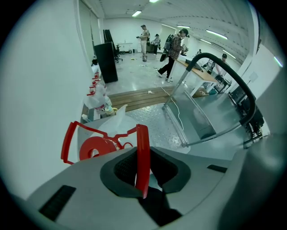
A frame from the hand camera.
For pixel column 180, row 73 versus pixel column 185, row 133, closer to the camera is pixel column 185, row 133.
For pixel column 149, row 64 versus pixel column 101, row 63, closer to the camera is pixel column 101, row 63.
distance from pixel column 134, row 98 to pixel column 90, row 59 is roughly 7.0 feet
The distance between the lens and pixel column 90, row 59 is 4.9 feet.
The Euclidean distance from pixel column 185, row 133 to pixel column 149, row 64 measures 10.9 feet.
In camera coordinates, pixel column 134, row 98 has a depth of 4.4 feet.
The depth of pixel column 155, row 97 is 4.7 feet.
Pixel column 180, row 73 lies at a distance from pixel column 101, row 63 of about 8.3 feet.
